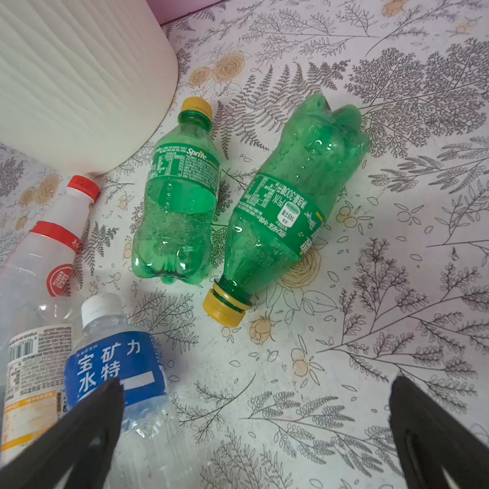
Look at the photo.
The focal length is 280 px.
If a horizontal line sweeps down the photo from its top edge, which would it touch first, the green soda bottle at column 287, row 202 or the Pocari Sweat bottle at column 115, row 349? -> the green soda bottle
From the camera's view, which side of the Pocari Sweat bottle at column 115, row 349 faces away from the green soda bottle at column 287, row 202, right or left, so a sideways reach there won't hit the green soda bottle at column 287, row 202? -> left
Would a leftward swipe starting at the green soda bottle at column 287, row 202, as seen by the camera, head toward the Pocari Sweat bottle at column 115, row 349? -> yes
